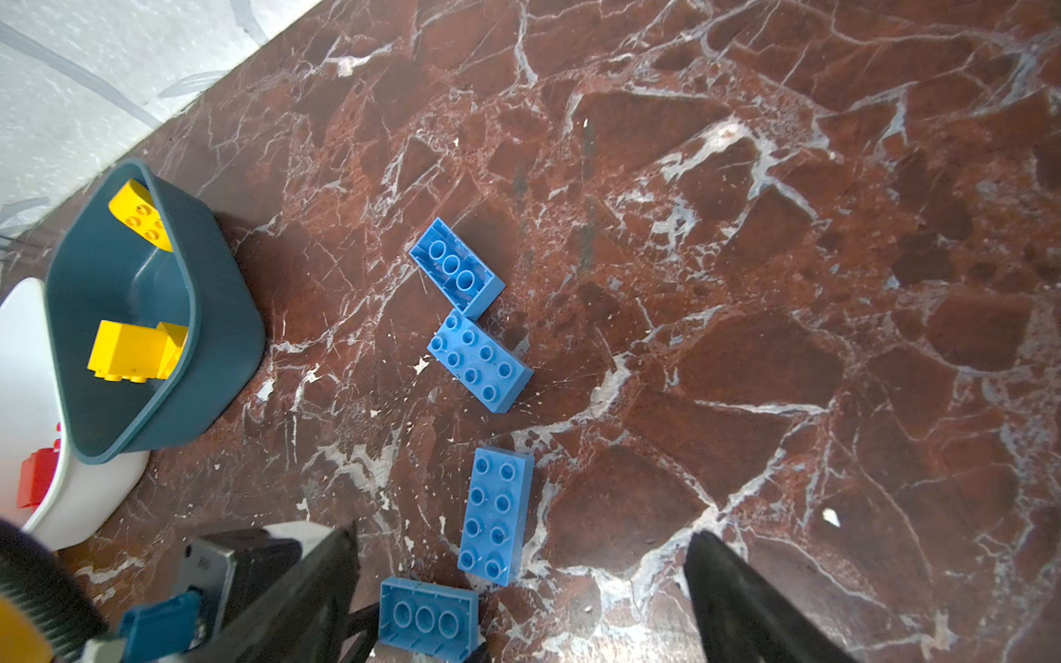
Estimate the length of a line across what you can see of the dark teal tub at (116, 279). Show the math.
True span ≈ 25.4 cm
Edges: (125, 161), (176, 445)
Span in the image = √((176 − 125)² + (445 − 161)²) = 289 px
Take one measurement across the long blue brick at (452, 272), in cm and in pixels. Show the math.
True span ≈ 3.2 cm
Edges: (438, 287), (473, 252)
Span in the image = √((473 − 438)² + (287 − 252)²) = 49 px
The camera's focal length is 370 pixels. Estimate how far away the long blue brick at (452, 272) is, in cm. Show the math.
Distance = focal length × true span ÷ span in the image = 370 × 3.2 ÷ 49 = 24.2 cm
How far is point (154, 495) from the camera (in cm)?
34.8
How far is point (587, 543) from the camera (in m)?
0.21
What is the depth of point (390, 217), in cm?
30.5
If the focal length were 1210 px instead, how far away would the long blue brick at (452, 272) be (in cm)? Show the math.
Distance = focal length × true span ÷ span in the image = 1210 × 3.2 ÷ 49 = 79.0 cm
